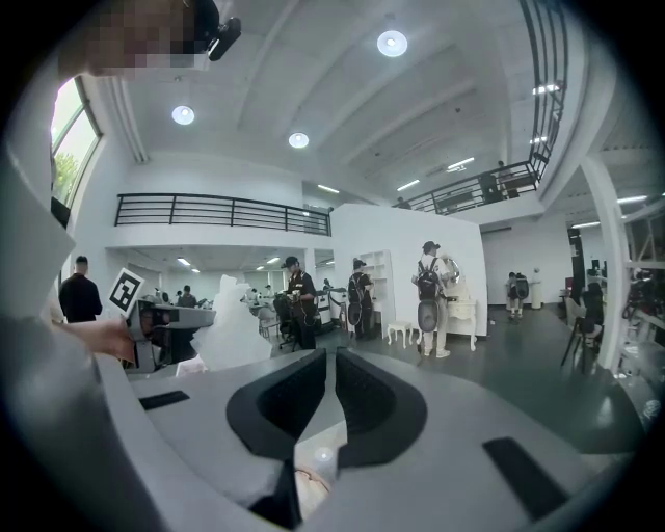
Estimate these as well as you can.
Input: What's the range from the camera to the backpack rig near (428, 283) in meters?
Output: 1.99 meters.
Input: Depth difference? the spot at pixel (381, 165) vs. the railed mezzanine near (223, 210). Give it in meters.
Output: 2.22 meters.
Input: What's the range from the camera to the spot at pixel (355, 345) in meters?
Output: 2.86 meters.
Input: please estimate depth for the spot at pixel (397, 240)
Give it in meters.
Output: 3.29 meters.
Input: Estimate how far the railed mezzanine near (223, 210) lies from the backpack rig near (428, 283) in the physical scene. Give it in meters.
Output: 4.54 meters.
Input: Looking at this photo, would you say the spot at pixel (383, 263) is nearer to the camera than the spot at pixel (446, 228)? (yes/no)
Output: No.
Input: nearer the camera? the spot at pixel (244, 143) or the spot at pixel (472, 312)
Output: The spot at pixel (472, 312).
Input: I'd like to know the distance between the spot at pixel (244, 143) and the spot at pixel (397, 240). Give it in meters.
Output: 5.02 meters.
